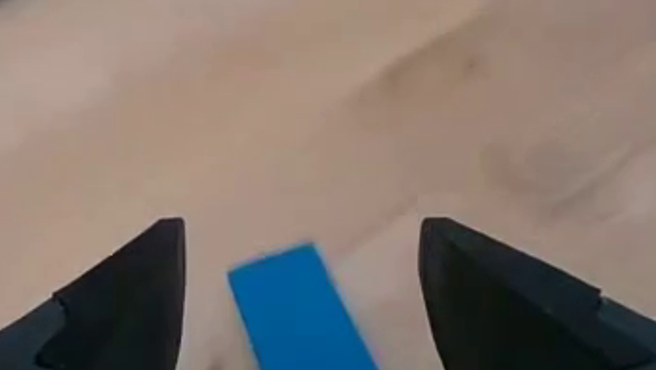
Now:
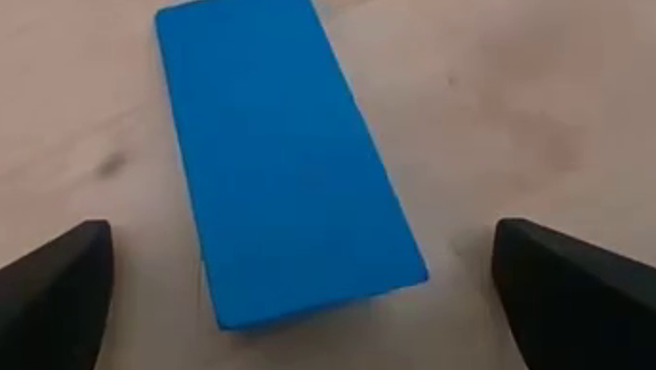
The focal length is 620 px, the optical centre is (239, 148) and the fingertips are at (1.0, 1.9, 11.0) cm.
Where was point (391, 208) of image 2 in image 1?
out of view
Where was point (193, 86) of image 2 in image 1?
[259, 322]
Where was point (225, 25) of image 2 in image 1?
[272, 278]
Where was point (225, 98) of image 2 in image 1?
[279, 328]
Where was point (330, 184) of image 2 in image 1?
out of view
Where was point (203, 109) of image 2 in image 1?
[267, 337]
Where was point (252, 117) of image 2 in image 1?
[296, 339]
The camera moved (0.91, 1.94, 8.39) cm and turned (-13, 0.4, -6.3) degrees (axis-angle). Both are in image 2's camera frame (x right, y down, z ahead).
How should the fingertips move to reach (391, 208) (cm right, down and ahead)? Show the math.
Same point in image 1: out of view, so can't triangulate
Depth by eye ~ 9.0 cm
Right of the camera = (x - centre x) * depth / focal length = (391 - 239) * 9.0 / 620 = 2.2 cm
Down from the camera = (y - centre y) * depth / focal length = (208 - 148) * 9.0 / 620 = 0.9 cm
Offset = (right, down, depth) - fingertips = (2.2, 0.9, 9.0) - (1.0, 1.9, 11.0) = (1.2, -1.0, -2.0) cm
Is that point where the fingertips would close? maybe
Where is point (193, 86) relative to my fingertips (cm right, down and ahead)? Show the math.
Same point in image 1: (259, 322)
Lens distortion: small
Without the rotation = (259, 322) rotated by (13, -0.4, 6.3) degrees = (243, 178)
Disparity in y = 178 - 86 = 92 px
Pixels from centre = 178 - 148 = 30 px
Depth = (focal length * move down - pixels from centre * move ahead) / disparity = (620 * 1.94 - 30 * 8.39) / 92 = (1202.8 - 251.7) / 92 = 951.1 / 92 = 10.3 cm
Right of the camera = (x - centre x) * depth / focal length = (193 - 239) * 10.3 / 620 = -0.8 cm
Down from the camera = (y - centre y) * depth / focal length = (86 - 148) * 10.3 / 620 = -1.0 cm
Offset = (right, down, depth) - fingertips = (-0.8, -1.0, 10.3) - (1.0, 1.9, 11.0) = (-1.8, -2.9, -0.7) cm
Is that point where the fingertips would close? no
